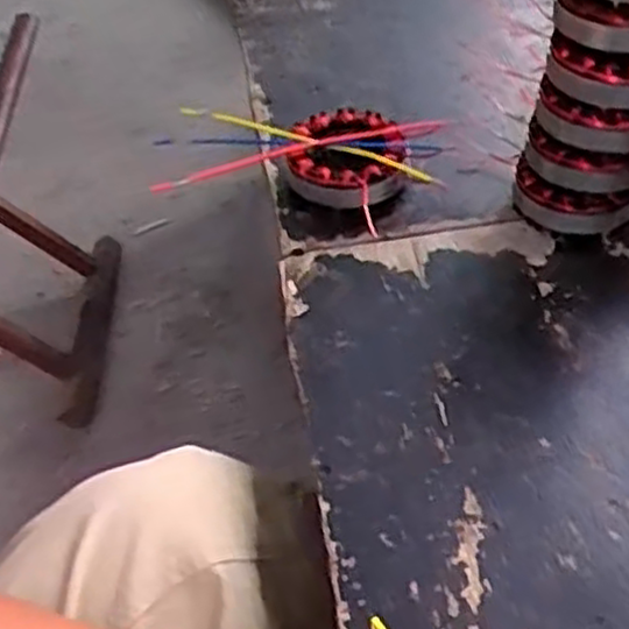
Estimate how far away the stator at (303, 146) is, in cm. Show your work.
Edge pixels: (150, 190), (444, 123)
Physical size ≈ 22.0 cm
Size in the image = √((444 − 150)² + (190 − 123)²) = 302 px
Focal length ≈ 860 px
Distance = focal length × physical size ÷ size in the image = 860 × 22.0 ÷ 302 = 62.6 cm
